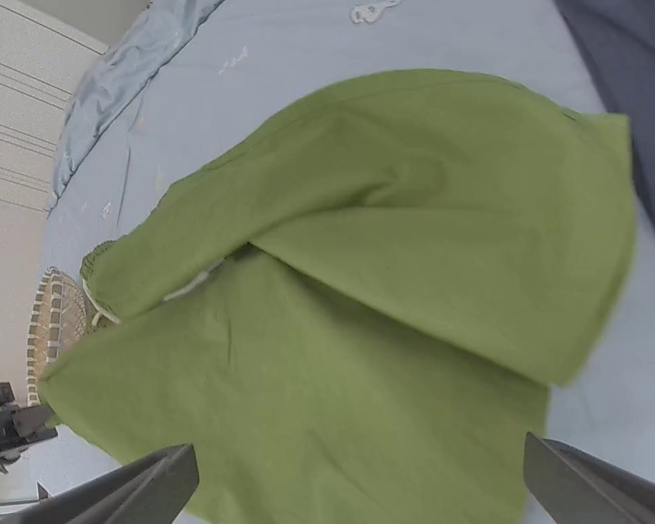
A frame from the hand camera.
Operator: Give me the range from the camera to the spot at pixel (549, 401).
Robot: 150 mm
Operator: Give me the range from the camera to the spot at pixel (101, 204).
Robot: 666 mm
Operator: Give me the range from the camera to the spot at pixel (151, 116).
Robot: 588 mm
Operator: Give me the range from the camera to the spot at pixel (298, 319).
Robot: 215 mm
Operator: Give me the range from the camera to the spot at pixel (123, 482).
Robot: 64 mm
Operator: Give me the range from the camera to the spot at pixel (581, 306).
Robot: 117 mm
